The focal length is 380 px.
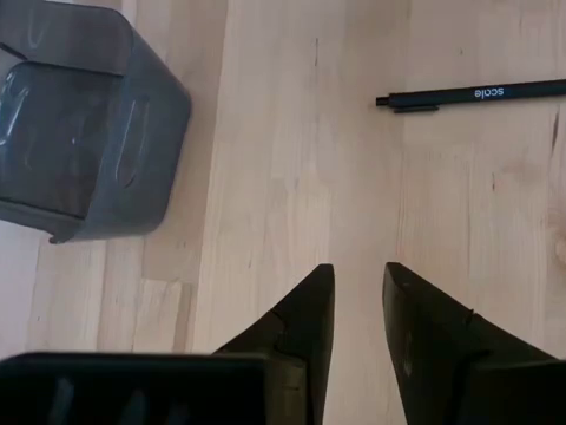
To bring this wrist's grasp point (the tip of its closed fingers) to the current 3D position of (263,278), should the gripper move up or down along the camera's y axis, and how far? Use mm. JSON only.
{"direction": "down", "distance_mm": 27}

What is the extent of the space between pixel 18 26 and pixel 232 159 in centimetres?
19.4

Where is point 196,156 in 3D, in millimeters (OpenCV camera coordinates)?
(-66, -43, 302)

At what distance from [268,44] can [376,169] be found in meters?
0.130

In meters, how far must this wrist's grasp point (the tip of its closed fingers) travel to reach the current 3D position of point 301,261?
0.164

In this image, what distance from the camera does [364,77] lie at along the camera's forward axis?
0.273 meters

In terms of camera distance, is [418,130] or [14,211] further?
[14,211]

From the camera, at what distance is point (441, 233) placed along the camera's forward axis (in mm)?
247

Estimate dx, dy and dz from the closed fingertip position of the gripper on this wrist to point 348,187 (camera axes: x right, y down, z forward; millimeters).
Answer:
(25, -38, 160)

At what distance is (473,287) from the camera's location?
237 millimetres

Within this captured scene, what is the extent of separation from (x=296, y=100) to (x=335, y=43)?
52 mm

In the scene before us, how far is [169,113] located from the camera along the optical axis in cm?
27.5

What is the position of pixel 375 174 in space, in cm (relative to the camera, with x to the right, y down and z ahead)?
(6.5, -2.7, 26.3)

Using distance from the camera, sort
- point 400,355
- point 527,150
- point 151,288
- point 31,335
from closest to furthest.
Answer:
point 400,355
point 527,150
point 151,288
point 31,335

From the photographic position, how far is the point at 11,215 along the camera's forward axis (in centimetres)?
32.5

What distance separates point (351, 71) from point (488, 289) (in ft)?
0.588

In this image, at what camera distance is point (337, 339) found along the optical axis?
0.845ft

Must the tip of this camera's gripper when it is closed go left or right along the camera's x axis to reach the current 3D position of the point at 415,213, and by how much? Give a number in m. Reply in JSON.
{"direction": "right", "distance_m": 0.069}

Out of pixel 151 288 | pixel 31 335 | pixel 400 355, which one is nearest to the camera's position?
pixel 400 355

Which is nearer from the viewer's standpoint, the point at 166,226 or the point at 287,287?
the point at 287,287

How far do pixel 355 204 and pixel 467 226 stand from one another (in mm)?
76

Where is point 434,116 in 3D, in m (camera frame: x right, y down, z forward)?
(0.105, -0.067, 0.256)

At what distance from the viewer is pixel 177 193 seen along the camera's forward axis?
0.991 ft

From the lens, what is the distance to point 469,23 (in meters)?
0.256

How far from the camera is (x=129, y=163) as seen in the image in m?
0.243

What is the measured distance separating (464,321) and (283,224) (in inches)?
8.40

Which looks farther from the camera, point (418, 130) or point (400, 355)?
point (418, 130)
